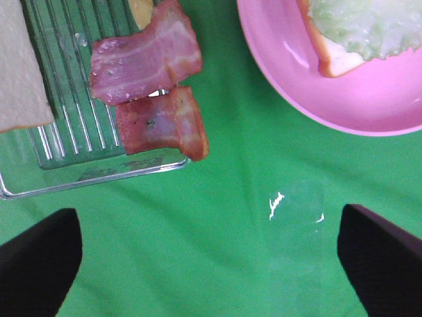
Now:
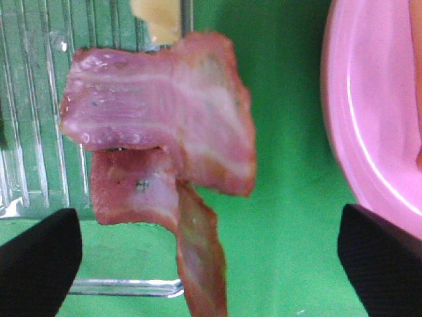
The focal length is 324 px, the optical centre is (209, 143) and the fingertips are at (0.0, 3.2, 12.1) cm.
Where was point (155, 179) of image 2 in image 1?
[158, 117]
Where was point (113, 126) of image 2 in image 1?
[125, 86]
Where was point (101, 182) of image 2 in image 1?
[124, 124]
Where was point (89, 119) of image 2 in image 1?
[109, 85]
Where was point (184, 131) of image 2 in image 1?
[167, 58]
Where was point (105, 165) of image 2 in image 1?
[125, 112]
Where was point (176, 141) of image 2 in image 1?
[164, 71]
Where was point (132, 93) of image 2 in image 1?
[133, 62]
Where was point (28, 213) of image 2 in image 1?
[77, 158]
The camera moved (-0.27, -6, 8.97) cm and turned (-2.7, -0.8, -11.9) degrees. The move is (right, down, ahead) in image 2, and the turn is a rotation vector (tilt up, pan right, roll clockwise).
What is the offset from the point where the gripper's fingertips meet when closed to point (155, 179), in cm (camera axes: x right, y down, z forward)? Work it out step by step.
Same point in image 1: (158, 117)
Lens distortion: small
Corrected for the turn = (158, 117) rotated by (2.7, 0.8, 11.9) degrees = (170, 92)
Parallax in y = 92 − 179 = -87 px
Pixels from centre = 92 − 143 = -51 px
Depth = (focal length × move down − pixels from centre × move ahead) / parallax = (324 × (-6) − (-51) × 8.97) / (-87) = (-1944 − (-457.47)) / (-87) = -1486.53 / (-87) = 17.1 cm
Right of the camera = (x − centre x) × depth / focal length = (155 − 209) × 17.1 / 324 = -2.9 cm
Down from the camera = (y − centre y) × depth / focal length = (179 − 143) × 17.1 / 324 = 1.9 cm
Offset = (right, down, depth) − fingertips = (-2.9, 1.9, 17.1) − (0.0, 3.2, 12.1) = (-2.9, -1.3, 5.0) cm
Is that point where the fingertips would close? no
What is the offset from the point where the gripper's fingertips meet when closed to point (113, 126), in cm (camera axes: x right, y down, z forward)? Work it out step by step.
Same point in image 1: (125, 86)
Lens distortion: small
Corrected for the turn = (125, 86) rotated by (2.7, 0.8, 11.9) degrees = (144, 55)
Parallax in y = 55 − 126 = -71 px
Pixels from centre = 55 − 143 = -88 px
Depth = (focal length × move down − pixels from centre × move ahead) / parallax = (324 × (-6) − (-88) × 8.97) / (-71) = (-1944 − (-789.36)) / (-71) = -1154.64 / (-71) = 16.3 cm
Right of the camera = (x − centre x) × depth / focal length = (113 − 209) × 16.3 / 324 = -4.8 cm
Down from the camera = (y − centre y) × depth / focal length = (126 − 143) × 16.3 / 324 = -0.9 cm
Offset = (right, down, depth) − fingertips = (-4.8, -0.9, 16.3) − (0.0, 3.2, 12.1) = (-4.8, -4.1, 4.2) cm
Is that point where the fingertips would close? no
